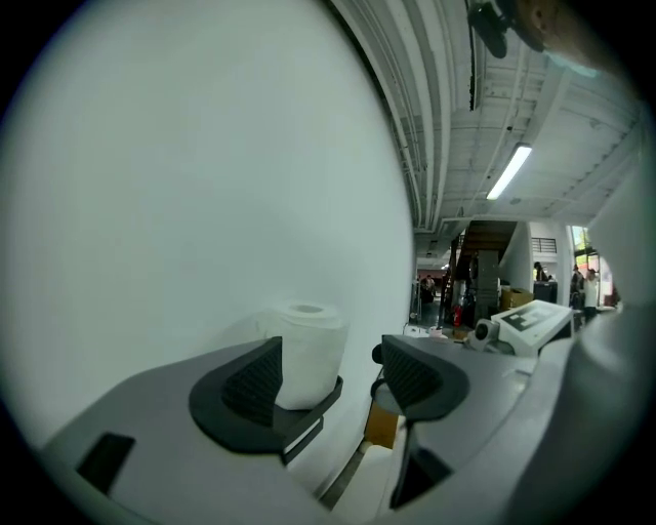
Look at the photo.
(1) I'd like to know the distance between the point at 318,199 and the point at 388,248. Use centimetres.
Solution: The distance is about 76.2 cm.
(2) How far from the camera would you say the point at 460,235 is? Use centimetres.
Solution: Looks like 343.8 cm.
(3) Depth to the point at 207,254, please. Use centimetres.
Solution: Roughly 13.9 cm.
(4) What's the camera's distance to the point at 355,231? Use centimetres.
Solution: That's 47.5 cm.
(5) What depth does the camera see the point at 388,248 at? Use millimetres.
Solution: Approximately 949 mm.
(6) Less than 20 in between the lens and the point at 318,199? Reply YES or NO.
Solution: YES.
